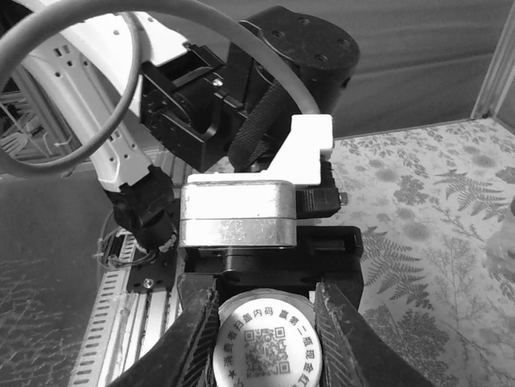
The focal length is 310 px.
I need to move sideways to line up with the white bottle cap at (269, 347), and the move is 0.001 m right.
